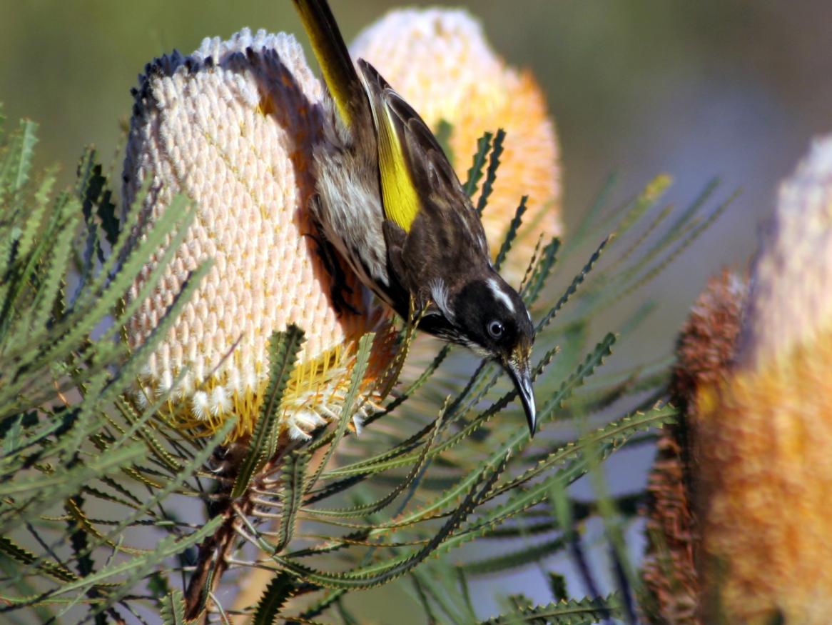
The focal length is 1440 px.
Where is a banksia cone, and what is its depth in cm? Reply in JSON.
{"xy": [246, 236], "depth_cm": 34.7}
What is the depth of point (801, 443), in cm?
27.2
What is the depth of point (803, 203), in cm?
27.7
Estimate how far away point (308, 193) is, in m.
0.362
